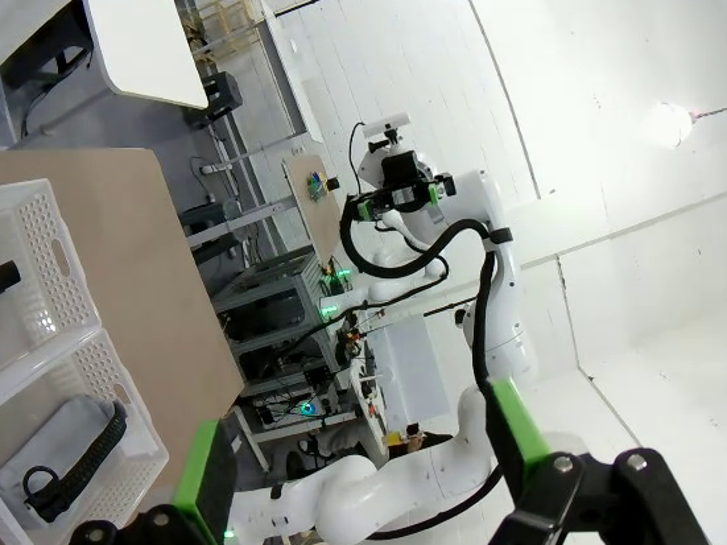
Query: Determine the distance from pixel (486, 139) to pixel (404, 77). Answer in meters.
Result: 0.89 m
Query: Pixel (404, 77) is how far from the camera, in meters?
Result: 3.88 m
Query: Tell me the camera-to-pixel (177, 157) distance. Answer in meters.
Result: 3.04 m
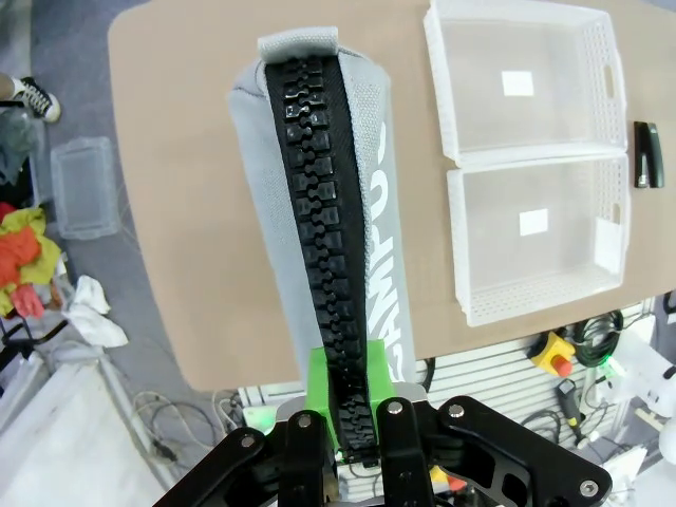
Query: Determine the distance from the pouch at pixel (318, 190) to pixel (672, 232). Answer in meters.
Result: 0.81 m
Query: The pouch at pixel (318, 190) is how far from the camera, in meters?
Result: 0.12 m
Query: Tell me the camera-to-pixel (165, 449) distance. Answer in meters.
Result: 1.68 m
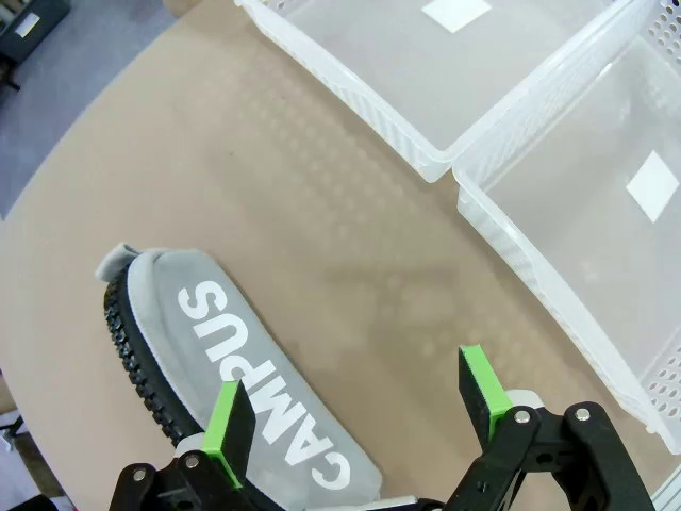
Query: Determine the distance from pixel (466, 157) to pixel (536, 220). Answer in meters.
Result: 0.09 m
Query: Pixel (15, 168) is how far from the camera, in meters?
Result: 1.46 m
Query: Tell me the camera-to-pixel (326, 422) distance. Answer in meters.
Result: 0.23 m
